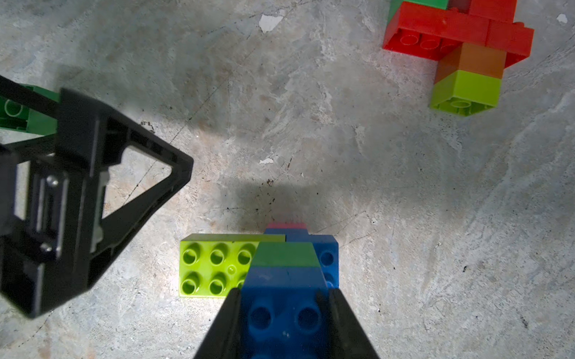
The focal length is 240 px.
The blue brick at column 283, row 328 and the table at column 414, row 192: which one is nearer to the camera?
=> The blue brick
Where along the depth axis is the point at column 193, row 13, counting from the camera, in metres?
=> About 0.20 m
For my depth test, please say which of the point at column 260, row 295 and the point at column 92, row 292 is the farther object.
=> The point at column 92, row 292
